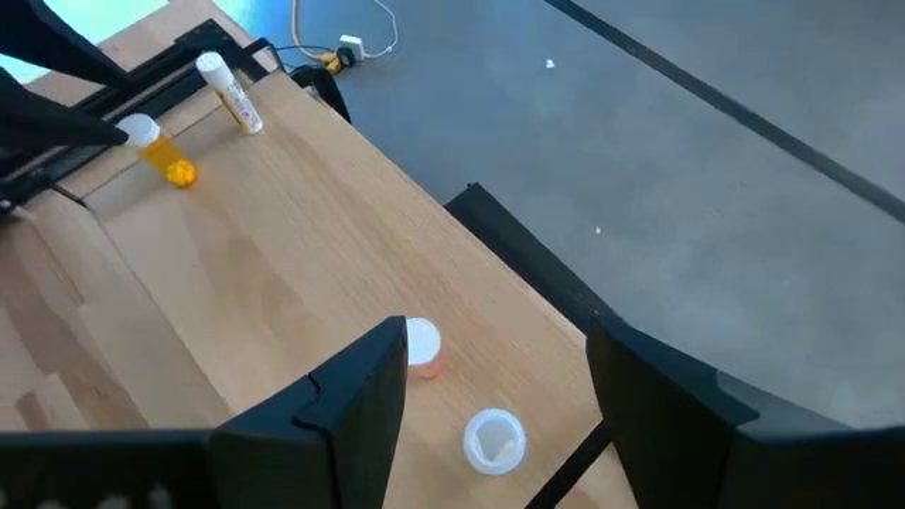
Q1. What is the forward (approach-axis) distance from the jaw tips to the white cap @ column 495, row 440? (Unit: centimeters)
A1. 10.2 cm

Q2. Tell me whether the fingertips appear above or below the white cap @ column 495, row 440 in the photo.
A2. above

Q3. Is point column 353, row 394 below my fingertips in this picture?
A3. yes

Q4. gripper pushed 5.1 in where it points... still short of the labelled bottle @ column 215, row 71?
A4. yes

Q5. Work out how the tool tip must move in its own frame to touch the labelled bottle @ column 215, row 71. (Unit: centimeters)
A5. 18.9 cm left; 6.4 cm up; 25.9 cm forward

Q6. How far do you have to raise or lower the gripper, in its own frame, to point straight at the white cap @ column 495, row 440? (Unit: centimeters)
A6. 12.6 cm down

